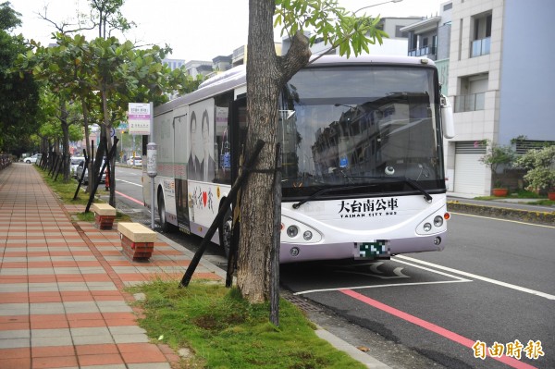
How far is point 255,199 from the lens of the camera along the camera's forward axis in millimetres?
6340

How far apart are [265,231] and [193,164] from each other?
6.18 metres

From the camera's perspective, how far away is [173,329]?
19.0 ft

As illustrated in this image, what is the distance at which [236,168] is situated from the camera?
29.9 feet

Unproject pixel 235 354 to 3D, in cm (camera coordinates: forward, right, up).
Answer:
(504, -33, -134)

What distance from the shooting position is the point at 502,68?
118 feet

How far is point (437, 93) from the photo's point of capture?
892 cm

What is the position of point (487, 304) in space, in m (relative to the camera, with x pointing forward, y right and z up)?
(7.56, 2.47, -1.42)

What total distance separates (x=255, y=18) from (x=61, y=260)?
5.28 meters

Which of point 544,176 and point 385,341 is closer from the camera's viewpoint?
point 385,341

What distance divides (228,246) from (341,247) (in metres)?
2.38

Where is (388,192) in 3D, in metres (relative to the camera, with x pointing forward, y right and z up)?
(8.62, 1.49, -0.11)

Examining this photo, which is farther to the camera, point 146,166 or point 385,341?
point 146,166

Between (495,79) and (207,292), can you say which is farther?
(495,79)

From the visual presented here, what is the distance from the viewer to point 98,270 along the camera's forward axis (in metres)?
8.82

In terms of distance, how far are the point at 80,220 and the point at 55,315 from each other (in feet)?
33.2

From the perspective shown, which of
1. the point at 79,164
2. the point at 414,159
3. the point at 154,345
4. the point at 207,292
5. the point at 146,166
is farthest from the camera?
the point at 79,164

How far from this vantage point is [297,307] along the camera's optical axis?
6934mm

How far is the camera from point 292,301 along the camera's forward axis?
781 cm

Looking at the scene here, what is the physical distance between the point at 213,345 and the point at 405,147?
4.50m

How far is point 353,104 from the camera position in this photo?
8594 millimetres

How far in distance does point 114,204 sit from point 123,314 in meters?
12.0

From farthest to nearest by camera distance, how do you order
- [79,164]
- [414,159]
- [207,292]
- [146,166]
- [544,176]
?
[79,164] > [544,176] > [146,166] > [414,159] > [207,292]
